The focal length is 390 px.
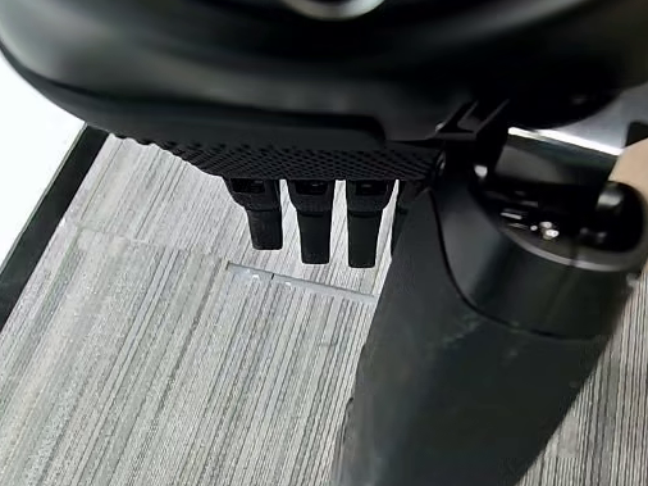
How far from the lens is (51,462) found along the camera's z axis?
554 mm

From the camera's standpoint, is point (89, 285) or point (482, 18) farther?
point (89, 285)

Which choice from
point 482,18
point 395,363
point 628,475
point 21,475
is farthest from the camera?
point 21,475

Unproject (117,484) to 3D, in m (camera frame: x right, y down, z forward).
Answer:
(-0.270, 0.316, 0.524)

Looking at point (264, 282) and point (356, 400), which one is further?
point (264, 282)

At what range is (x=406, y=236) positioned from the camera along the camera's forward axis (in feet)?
0.23

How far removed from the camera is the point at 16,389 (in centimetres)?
60.8

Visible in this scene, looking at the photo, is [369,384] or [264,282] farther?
[264,282]

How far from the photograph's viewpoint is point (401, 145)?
63mm

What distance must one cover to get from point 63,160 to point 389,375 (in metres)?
0.82

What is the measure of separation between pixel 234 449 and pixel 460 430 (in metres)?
0.52

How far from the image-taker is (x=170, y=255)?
641mm

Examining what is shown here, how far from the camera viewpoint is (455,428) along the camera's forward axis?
0.07 m

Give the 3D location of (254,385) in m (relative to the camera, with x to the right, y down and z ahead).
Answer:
(-0.095, 0.195, 0.536)

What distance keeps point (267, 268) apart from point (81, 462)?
35.6 cm

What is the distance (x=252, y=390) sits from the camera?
1.752 feet

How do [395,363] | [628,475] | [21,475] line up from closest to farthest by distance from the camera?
1. [395,363]
2. [628,475]
3. [21,475]

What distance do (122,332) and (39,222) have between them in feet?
0.85

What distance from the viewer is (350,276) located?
0.57m

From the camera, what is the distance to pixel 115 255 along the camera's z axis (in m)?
0.66

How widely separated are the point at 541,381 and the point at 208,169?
7.7 cm

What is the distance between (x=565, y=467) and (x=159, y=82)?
556 millimetres

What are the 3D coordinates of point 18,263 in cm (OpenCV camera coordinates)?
(-49.8, 3.4, 67.1)
